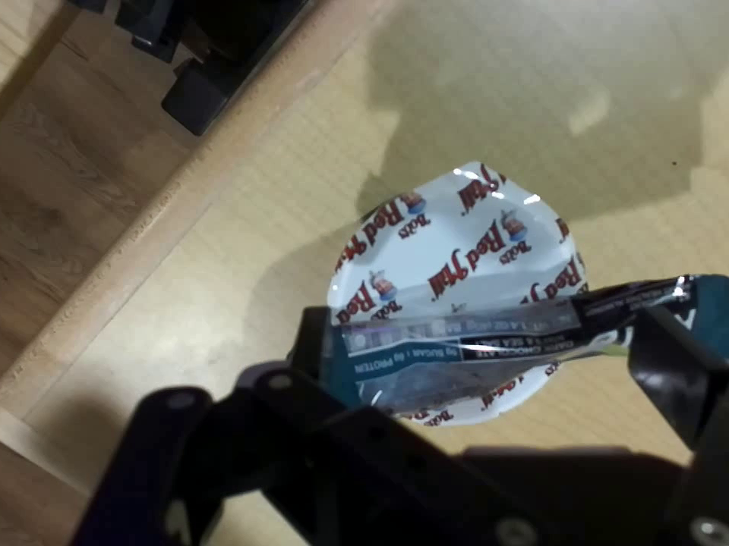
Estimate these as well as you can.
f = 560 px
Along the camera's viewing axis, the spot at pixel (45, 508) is 118.0 centimetres out.
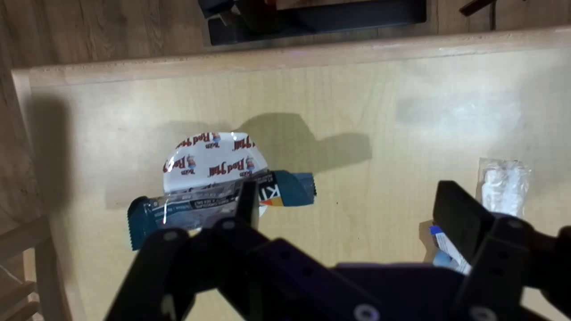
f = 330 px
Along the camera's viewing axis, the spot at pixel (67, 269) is 40.0 centimetres out.
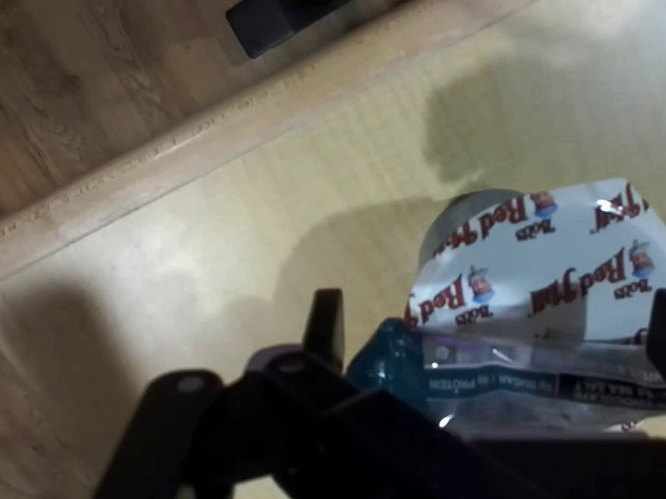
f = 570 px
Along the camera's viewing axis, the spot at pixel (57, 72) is 101.7 centimetres out.
